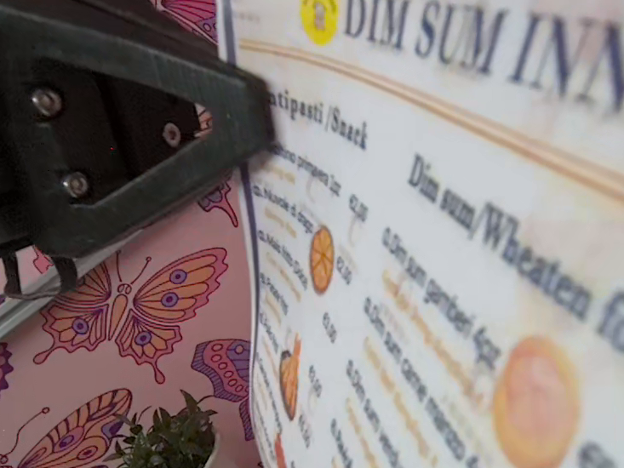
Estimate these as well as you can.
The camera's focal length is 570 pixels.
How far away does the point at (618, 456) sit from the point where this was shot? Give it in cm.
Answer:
About 4.3 centimeters.
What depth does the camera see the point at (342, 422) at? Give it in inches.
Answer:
About 4.2 inches.
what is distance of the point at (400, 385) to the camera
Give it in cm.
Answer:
About 8.4 centimeters.
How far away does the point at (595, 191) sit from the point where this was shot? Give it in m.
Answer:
About 0.048 meters.
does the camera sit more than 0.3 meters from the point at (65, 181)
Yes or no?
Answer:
No.
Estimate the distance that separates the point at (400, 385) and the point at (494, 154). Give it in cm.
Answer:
About 3.8 centimeters.
